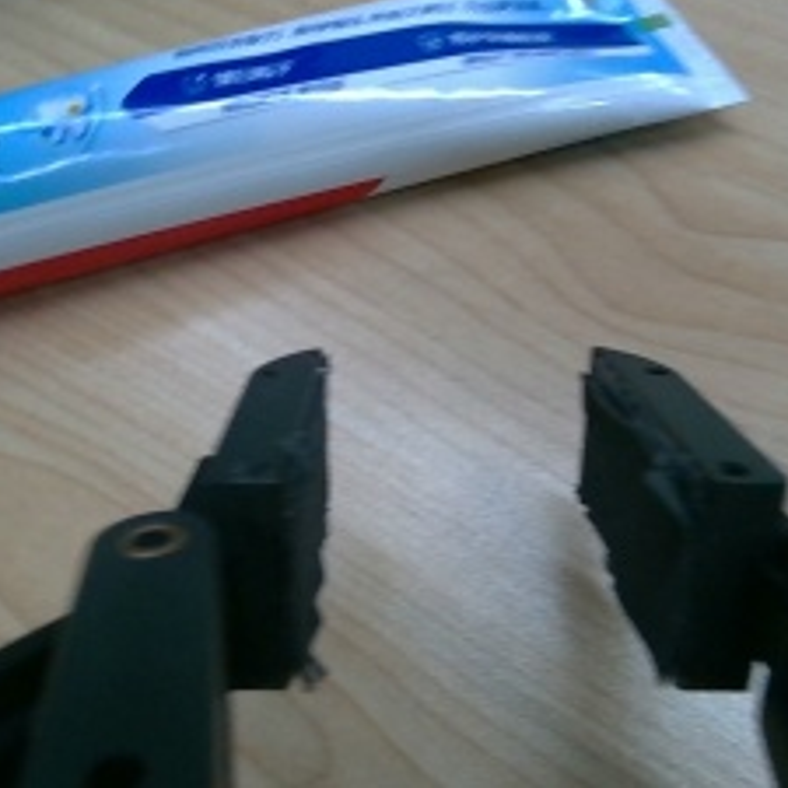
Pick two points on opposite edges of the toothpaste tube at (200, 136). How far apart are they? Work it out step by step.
Actual size ≈ 3.7 cm
Edges: (179, 49), (224, 232)
Size in the image = √((224 − 179)² + (232 − 49)²) = 188 px
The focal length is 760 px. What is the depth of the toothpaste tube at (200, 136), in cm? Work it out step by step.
Distance = focal length × actual size / size in the image = 760 × 3.7 / 188 = 15.0 cm
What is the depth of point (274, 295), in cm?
15.8
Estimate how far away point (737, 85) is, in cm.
16.1
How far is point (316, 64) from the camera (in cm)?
15.1
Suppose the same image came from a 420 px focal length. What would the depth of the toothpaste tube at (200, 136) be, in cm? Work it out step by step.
Distance = focal length × actual size / size in the image = 420 × 3.7 / 188 = 8.3 cm
